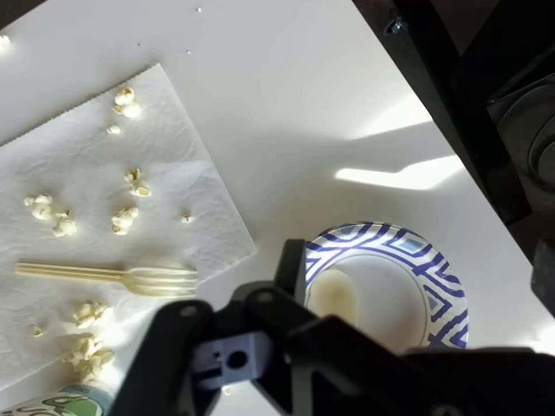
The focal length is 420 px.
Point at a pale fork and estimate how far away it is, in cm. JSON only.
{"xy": [156, 282], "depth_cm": 34.6}
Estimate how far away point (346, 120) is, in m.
0.357
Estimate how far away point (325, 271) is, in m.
0.345
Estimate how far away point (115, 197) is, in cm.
35.3
